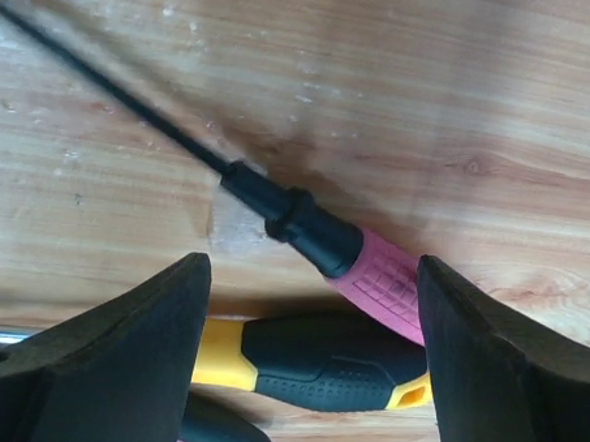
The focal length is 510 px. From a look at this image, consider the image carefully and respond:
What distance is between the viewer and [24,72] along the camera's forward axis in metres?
0.12

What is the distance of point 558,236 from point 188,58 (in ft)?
0.42

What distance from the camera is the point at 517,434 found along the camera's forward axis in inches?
2.67

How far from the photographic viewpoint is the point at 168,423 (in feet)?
0.39

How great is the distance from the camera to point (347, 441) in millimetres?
270

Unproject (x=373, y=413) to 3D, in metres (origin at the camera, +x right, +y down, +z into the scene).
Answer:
(0.039, 0.094, 0.249)

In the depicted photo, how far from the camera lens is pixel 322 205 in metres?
0.15

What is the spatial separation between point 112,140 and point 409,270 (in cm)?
8.8

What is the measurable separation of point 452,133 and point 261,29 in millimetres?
56

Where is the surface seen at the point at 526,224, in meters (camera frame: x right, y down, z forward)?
(0.074, 0.001, 0.156)

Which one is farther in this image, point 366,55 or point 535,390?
point 366,55

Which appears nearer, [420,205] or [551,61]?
[551,61]

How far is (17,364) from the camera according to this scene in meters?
0.07

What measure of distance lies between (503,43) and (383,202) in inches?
2.15

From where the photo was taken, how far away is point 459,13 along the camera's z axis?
0.352 feet

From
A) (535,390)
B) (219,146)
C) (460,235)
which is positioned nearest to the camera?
(535,390)

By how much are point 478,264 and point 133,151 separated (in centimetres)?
11.5

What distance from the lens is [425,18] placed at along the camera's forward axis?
0.11m

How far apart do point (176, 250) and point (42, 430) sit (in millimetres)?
92

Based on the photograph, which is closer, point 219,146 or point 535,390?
point 535,390

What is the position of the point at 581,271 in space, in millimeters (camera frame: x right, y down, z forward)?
(103, 18, 174)

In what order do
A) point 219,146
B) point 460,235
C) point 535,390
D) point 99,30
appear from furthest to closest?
point 460,235, point 219,146, point 99,30, point 535,390

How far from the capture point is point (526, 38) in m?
0.11
